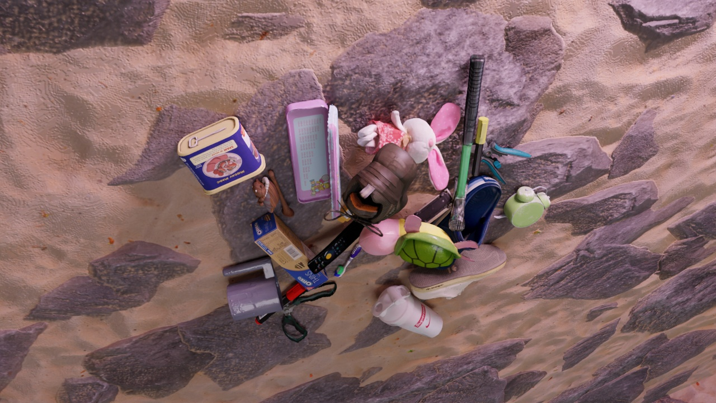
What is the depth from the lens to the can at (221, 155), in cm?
85.3
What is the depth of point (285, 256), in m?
1.025
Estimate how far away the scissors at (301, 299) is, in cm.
122.6
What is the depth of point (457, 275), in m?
1.181
